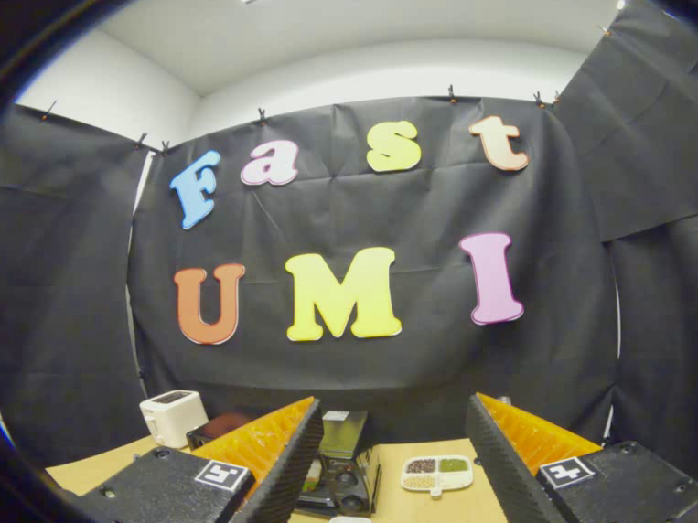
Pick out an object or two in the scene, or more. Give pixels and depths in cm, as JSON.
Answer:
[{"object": "oven", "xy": [343, 474], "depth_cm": 35.3}, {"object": "divided snack dish", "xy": [436, 473], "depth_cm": 46.8}]

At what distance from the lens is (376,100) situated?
1.076 m

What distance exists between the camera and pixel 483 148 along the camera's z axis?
93.7 centimetres

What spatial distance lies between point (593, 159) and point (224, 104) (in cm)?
175.4

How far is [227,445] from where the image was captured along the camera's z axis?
0.087m

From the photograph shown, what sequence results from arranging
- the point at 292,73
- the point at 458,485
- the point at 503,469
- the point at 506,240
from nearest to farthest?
the point at 503,469 < the point at 458,485 < the point at 506,240 < the point at 292,73

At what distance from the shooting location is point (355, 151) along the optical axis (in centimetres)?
103.2

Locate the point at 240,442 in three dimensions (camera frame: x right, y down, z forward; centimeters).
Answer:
(-4.7, 8.0, 9.2)

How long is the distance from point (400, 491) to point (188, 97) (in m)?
2.249

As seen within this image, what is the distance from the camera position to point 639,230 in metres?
0.538

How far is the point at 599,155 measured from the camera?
0.681 metres

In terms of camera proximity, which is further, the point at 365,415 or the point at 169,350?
the point at 169,350

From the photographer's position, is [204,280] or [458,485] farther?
[204,280]

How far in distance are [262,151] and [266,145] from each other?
34 millimetres

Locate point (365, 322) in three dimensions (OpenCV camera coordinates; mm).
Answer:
(48, 208, 872)

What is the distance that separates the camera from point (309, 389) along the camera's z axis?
0.832m

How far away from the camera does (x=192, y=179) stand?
1064 millimetres

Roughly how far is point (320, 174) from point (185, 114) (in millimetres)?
1110
